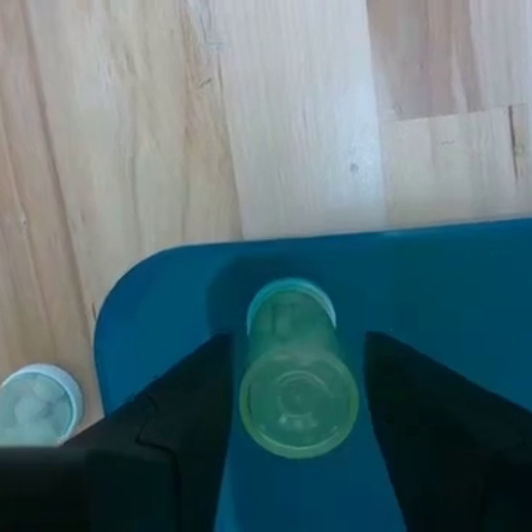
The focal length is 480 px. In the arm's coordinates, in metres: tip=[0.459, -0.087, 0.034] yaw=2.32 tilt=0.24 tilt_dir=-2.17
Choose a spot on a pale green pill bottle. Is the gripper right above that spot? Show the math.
Pale green pill bottle: at (297, 386)
Going straight down, the gripper lands at: (301, 350)
Gap right in the image ~ -0.001 m
Gap up in the image ~ 0.000 m
Image right, in the arm's axes = (cos(yaw), sin(yaw)) = (cos(2.32), sin(2.32)) = (-0.681, 0.732)
Image up, in the arm's axes = (-sin(yaw), cos(yaw)) = (-0.732, -0.681)
Move = gap right * image right + gap up * image up = -0.001 * (-0.681, 0.732) + 0.000 * (-0.732, -0.681) = (0.001, -0.001) m
Target = tip + move = (0.459, -0.087) + (0.001, -0.001) = (0.460, -0.088) m
Distance to move = sqrt(0.001**2 + (-0.001)**2) = 0.001 m
Lined up (within 0.02 m)? 0.001 < 0.02, so yes
